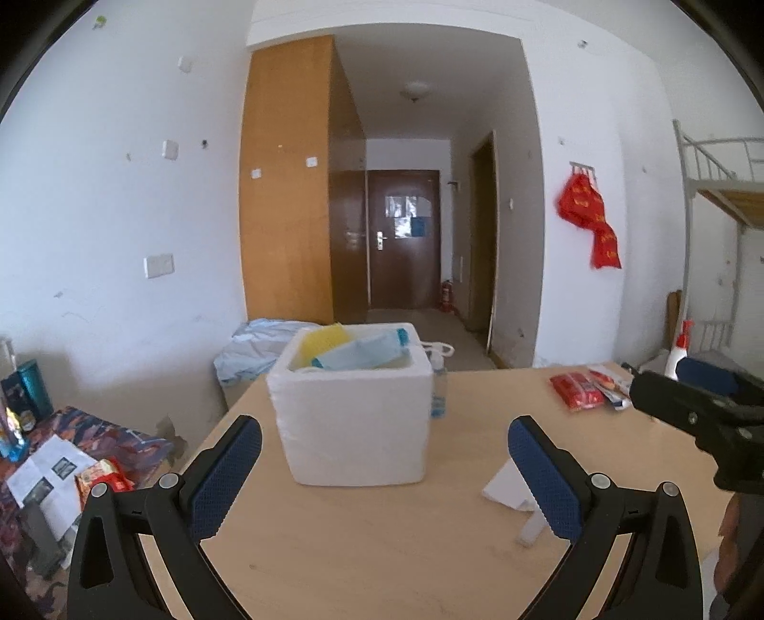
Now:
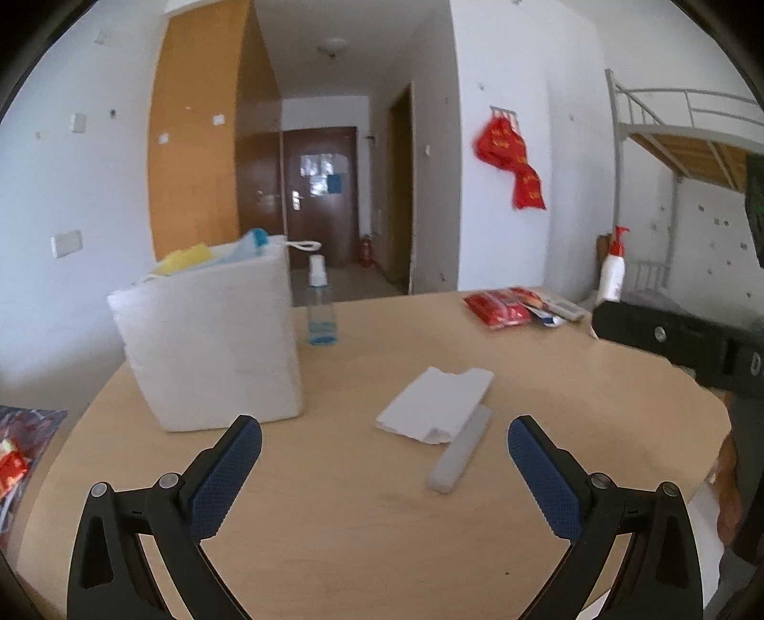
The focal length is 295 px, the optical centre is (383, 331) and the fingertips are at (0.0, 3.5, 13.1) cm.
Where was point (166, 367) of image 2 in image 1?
[318, 441]
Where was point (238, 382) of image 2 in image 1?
[379, 456]
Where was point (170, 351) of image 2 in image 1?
[327, 430]
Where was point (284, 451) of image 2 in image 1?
[411, 510]
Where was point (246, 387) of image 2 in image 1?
[385, 460]
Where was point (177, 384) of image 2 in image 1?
[324, 453]
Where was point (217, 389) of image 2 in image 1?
[360, 460]
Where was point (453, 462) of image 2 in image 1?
[535, 525]
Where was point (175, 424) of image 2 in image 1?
[309, 479]
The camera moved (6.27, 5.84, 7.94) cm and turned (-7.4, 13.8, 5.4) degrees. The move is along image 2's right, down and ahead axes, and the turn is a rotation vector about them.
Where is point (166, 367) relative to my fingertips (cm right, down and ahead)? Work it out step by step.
Same point in image 1: (318, 441)
Lens distortion: too large to triangulate
Estimated depth ~ 21.2 cm
Right of the camera ~ -19.7 cm
Down from the camera ~ 3.3 cm
Offset = (right, down, depth) - fingertips = (-19.7, 3.3, 21.2) - (0.0, 3.5, 13.1) = (-19.7, -0.2, 8.1) cm
If I closed now, would that point be between the fingertips? no
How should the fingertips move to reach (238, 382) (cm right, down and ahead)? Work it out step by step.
Same point in image 1: (379, 456)
Lens distortion: too large to triangulate
Estimated depth ~ 24.0 cm
Right of the camera ~ -13.1 cm
Down from the camera ~ 4.5 cm
Offset = (right, down, depth) - fingertips = (-13.1, 4.5, 24.0) - (0.0, 3.5, 13.1) = (-13.1, 1.0, 10.9) cm
If I closed now, would that point be between the fingertips? no
